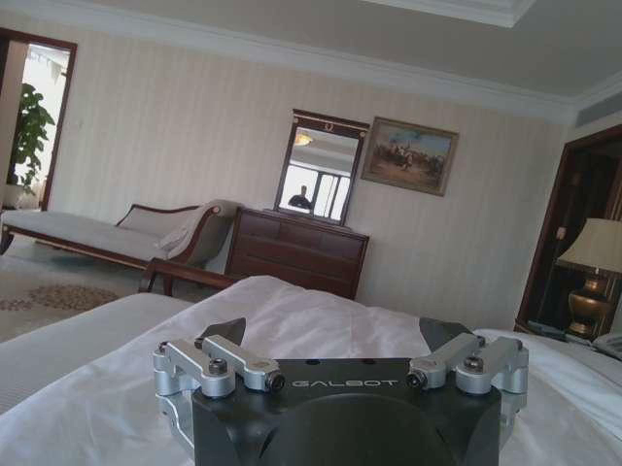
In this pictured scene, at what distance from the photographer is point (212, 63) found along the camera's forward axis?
3713 mm

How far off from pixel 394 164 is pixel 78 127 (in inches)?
124.87

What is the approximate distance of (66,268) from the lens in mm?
3250

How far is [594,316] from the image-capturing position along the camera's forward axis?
2271 mm

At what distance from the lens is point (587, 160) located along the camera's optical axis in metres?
3.298

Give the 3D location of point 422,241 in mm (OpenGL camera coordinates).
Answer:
(1038, -26, -3635)

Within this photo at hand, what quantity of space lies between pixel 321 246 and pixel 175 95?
211.0 centimetres

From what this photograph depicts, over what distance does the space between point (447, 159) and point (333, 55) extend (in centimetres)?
144.0

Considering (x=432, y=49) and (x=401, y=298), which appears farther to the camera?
(x=401, y=298)

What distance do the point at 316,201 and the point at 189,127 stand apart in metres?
1.454

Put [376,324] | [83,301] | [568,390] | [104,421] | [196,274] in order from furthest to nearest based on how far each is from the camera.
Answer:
[83,301]
[196,274]
[376,324]
[568,390]
[104,421]

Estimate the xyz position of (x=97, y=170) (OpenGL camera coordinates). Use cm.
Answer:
(-217.1, 68.9, -385.1)

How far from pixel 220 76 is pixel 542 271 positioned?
352.9cm

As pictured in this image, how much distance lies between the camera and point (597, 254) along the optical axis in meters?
2.205

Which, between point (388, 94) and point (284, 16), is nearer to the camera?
point (284, 16)

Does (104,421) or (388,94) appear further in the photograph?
(388,94)

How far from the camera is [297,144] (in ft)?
11.986

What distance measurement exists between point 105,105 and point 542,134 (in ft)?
13.844

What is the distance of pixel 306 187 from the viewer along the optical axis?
12.060 ft

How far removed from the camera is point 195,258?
3184 millimetres

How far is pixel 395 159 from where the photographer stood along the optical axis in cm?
361.0

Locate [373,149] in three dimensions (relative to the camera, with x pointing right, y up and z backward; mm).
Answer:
(576, 836, -3621)

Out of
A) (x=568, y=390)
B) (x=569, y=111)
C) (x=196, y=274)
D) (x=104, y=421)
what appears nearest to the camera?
(x=104, y=421)
